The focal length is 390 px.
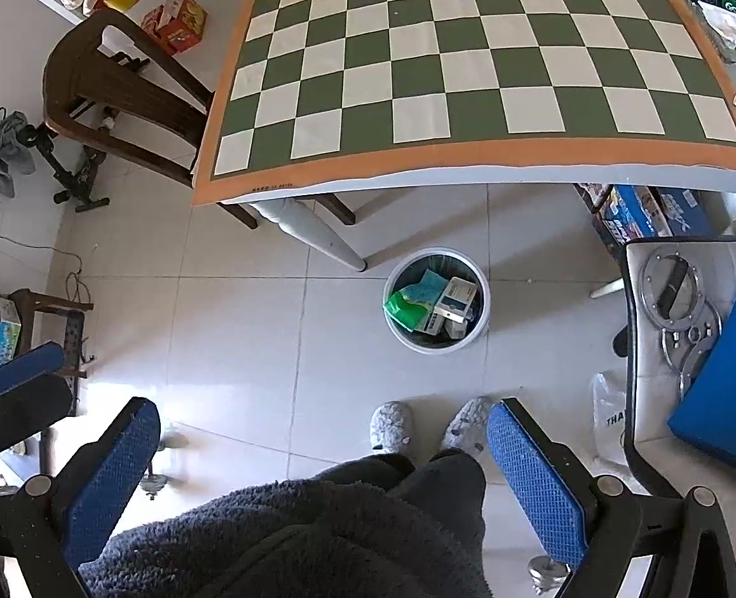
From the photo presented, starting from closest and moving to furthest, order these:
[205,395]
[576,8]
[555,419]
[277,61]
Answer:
[576,8] → [277,61] → [555,419] → [205,395]

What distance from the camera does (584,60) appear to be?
0.41 meters

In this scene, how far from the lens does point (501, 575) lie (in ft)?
3.06

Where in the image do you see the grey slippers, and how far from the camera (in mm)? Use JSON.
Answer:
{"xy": [393, 423], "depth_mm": 1071}

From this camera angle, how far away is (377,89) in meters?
0.50

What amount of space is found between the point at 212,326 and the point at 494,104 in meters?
1.25

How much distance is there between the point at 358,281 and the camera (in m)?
1.25

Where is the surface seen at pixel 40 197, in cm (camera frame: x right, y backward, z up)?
(-186.6, -161.4, 58.2)

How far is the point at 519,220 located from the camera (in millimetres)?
1133

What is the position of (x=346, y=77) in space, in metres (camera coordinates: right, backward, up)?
(-0.025, -0.522, 0.332)

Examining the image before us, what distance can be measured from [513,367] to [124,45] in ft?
10.77

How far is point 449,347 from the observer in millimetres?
867

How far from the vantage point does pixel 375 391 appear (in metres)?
1.17

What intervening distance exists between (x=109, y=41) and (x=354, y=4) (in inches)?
125.48

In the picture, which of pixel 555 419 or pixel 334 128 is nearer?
pixel 334 128

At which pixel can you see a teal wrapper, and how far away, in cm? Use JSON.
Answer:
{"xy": [422, 286], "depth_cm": 97.0}

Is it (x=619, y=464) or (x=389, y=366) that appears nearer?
(x=619, y=464)

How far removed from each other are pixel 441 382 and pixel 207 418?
2.806 ft

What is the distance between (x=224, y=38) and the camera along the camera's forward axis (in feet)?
5.75
